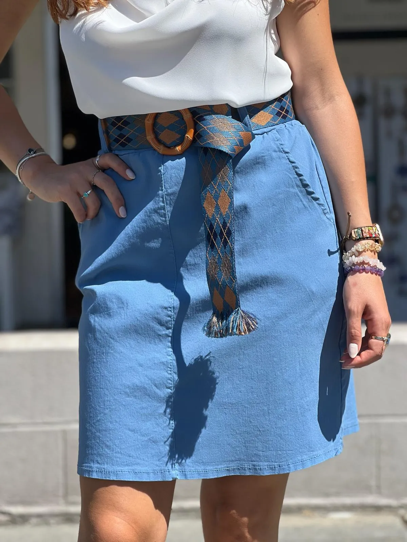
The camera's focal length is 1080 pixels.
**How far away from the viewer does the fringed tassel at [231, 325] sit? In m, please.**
1.5 m

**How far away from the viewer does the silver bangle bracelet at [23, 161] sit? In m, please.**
1.7 m

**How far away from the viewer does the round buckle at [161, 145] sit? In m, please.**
1.5 m

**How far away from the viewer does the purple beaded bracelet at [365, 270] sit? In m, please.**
1.6 m

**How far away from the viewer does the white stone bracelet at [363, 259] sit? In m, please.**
1.6 m

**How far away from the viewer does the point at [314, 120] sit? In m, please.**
1.6 m

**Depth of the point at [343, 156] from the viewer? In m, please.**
1.6 m

